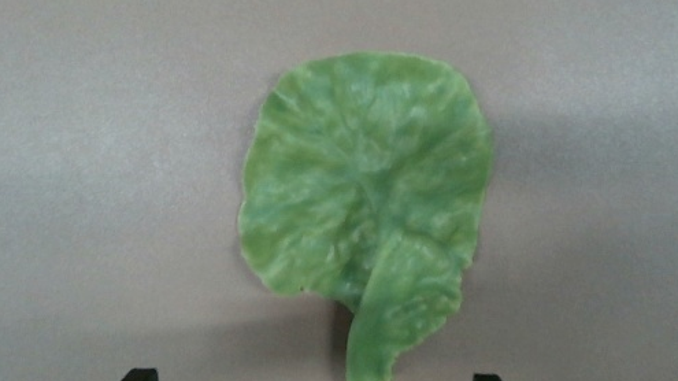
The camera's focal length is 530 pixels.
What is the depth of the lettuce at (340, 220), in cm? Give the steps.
True span ≈ 10.4 cm
Edge pixels: (241, 203), (477, 245)
Apparent span = √((477 - 241)² + (245 - 203)²) = 240 px
Depth = focal length × true span / apparent span = 530 × 10.4 / 240 = 23.0 cm
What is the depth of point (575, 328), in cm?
24.2
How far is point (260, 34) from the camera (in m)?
0.226
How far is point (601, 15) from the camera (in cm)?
23.0
